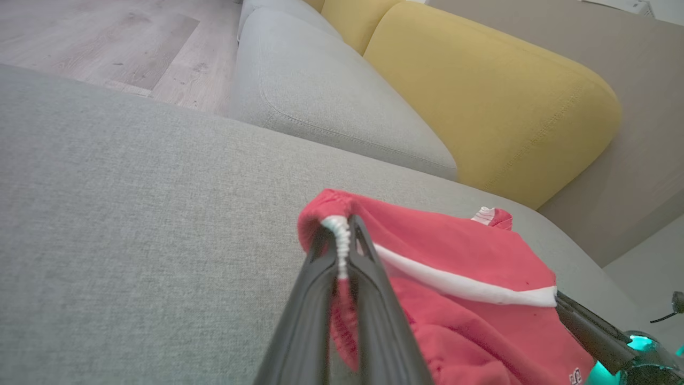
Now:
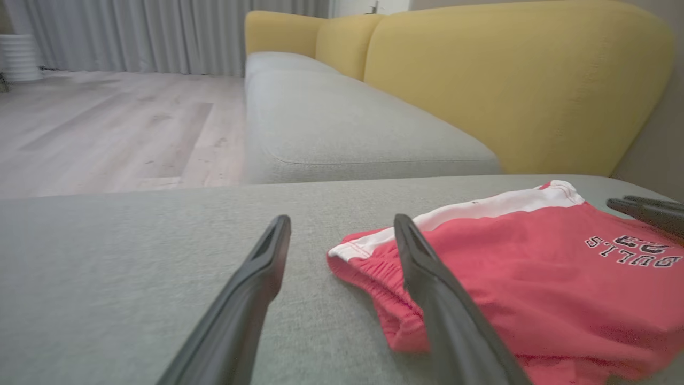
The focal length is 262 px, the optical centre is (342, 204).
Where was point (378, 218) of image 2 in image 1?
[360, 185]
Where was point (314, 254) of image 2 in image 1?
[309, 196]
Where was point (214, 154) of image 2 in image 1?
[191, 78]
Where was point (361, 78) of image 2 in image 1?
[362, 52]
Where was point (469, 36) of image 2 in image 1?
[471, 53]
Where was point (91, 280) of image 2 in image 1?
[123, 165]
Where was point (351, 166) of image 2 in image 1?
[338, 136]
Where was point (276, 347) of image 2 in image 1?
[278, 250]
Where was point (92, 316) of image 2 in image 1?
[130, 194]
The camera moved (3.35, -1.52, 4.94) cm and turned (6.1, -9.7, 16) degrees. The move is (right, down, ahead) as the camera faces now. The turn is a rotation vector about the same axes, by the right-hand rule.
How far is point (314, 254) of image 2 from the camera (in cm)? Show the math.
Match in image 1: (309, 196)
Lens distortion: small
With the camera's turn undone = (309, 196) rotated by (-6.1, 9.7, -16) degrees = (356, 227)
Shift in x = 356 - 314 = 42 px
Pixels from centre = 356 - 342 = 14 px
Depth = (focal length * move right - pixels from centre * move ahead) / shift = (262 * 3.35 - 14 * 4.94) / 42 = (877.7 - 69.16) / 42 = 808.54 / 42 = 19.3 cm
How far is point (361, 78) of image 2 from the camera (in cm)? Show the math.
Match in image 1: (362, 52)
Lens distortion: small
With the camera's turn undone = (362, 52) rotated by (-6.1, 9.7, -16) degrees = (367, 80)
Shift in x = 367 - 361 = 6 px, too small to triangulate
Depth ≈ 148.0 cm
